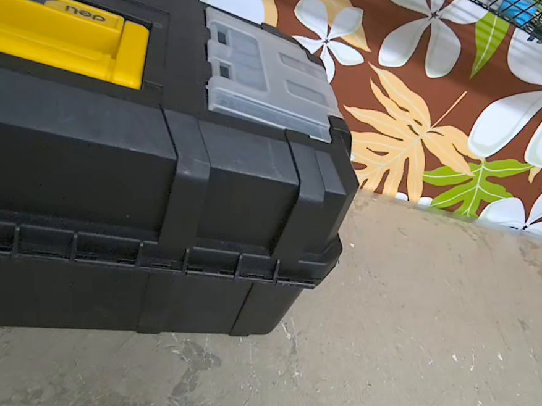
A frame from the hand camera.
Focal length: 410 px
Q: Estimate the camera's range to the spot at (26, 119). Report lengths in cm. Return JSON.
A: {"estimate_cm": 21.2}
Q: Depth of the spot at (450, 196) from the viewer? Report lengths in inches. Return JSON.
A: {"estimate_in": 25.5}
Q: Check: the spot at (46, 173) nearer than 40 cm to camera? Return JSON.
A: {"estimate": true}
